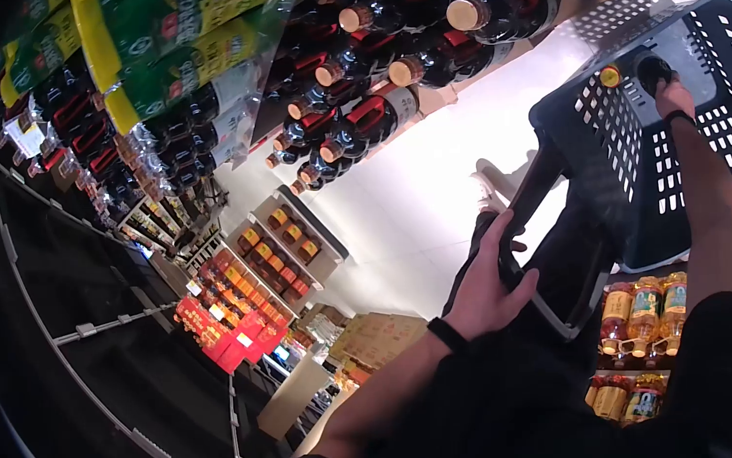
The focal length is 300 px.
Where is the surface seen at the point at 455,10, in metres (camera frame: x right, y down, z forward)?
(0.072, -0.202, 0.211)

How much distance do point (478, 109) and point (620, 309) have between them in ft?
3.503

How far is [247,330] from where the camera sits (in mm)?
2488

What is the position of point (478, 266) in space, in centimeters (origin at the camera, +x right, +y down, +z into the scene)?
(13.1, 4.5, 33.4)

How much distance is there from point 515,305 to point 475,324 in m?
0.053

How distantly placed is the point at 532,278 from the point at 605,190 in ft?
0.984

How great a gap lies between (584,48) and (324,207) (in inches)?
84.09

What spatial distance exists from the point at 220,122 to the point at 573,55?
99.0 cm

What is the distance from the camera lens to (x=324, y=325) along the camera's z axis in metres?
4.824

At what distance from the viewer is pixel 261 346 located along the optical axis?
2.561 meters

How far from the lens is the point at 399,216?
189.0 cm

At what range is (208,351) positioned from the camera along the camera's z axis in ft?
8.108

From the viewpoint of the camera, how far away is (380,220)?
6.834 ft

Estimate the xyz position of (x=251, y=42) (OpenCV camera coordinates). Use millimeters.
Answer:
(-154, -226, 302)

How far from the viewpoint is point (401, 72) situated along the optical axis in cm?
30.7

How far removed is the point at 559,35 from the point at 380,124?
2.328 feet

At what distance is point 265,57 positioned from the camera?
1.250 feet

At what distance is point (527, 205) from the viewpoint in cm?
35.4
